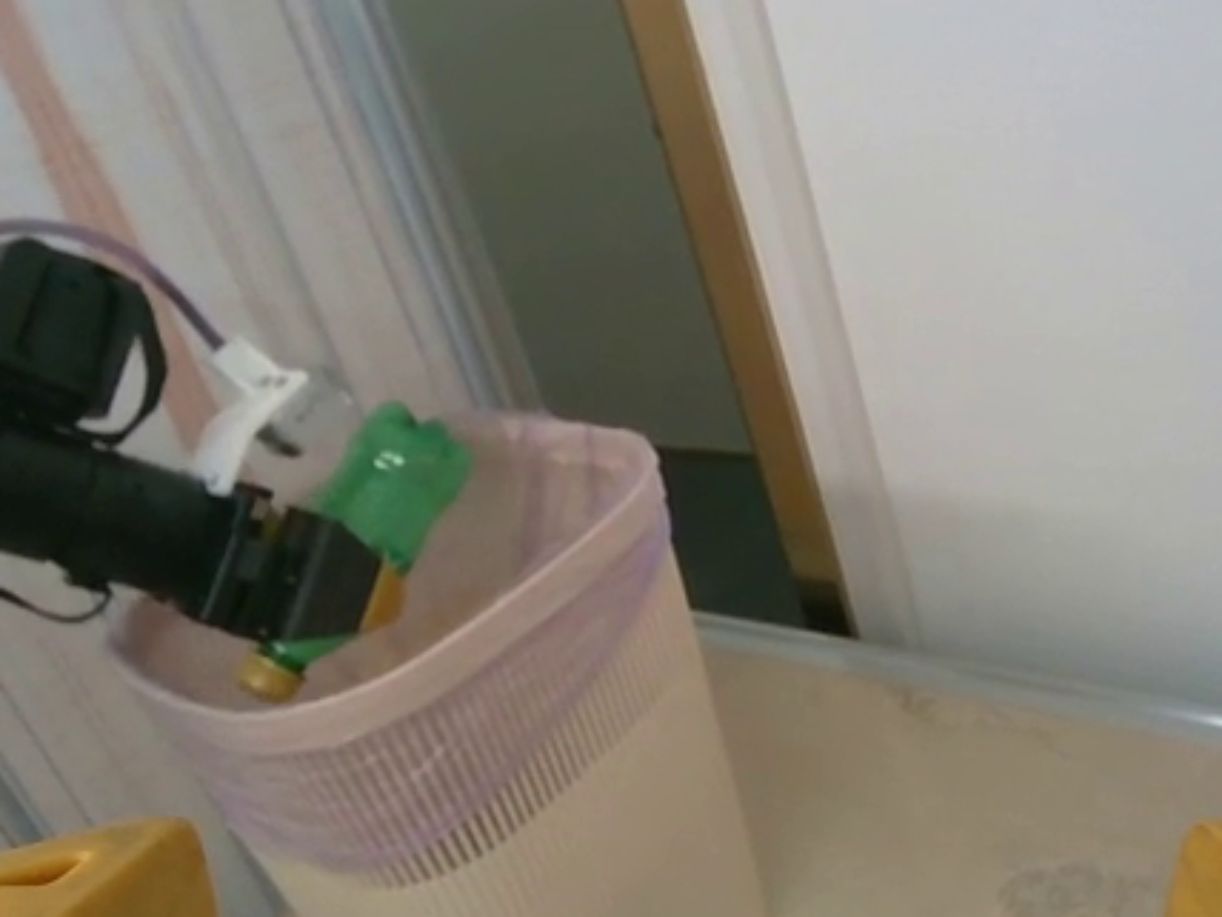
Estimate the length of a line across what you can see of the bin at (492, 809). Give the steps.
Real size ≈ 22.0 cm
Edges: (299, 910), (705, 676)
Size in the image = √((705 - 299)² + (910 - 676)²) = 469 px
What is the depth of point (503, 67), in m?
2.77
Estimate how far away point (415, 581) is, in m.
0.69
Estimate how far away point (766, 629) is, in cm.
94.3
